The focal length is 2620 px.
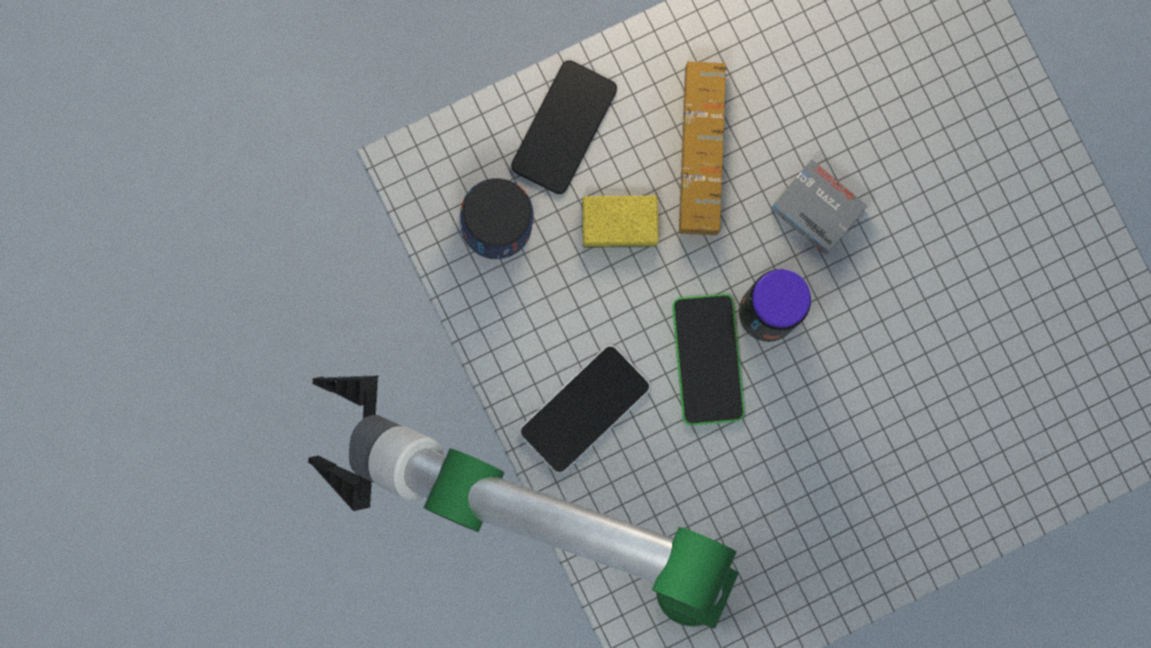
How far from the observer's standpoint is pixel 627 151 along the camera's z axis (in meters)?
3.100

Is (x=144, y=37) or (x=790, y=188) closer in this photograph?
(x=790, y=188)

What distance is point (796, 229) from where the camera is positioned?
3090 millimetres

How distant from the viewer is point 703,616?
2.877 metres

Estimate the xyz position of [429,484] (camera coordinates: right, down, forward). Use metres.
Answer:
(-0.151, 0.166, 2.720)

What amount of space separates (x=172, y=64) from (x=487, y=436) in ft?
2.423

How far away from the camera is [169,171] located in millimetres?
3954

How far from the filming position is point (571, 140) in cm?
309.0

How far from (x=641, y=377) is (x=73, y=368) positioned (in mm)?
1188

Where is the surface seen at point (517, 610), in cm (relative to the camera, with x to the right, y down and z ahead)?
(-8.6, 42.6, 390.2)

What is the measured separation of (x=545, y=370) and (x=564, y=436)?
0.268 ft

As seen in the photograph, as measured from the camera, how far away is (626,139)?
3.101 metres

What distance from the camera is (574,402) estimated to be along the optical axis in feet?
10.028

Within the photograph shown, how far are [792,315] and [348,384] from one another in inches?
19.88

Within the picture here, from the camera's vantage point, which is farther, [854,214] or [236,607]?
[236,607]

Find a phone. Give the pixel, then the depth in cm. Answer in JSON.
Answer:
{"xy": [708, 359], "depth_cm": 306.8}

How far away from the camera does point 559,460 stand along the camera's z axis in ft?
10.002
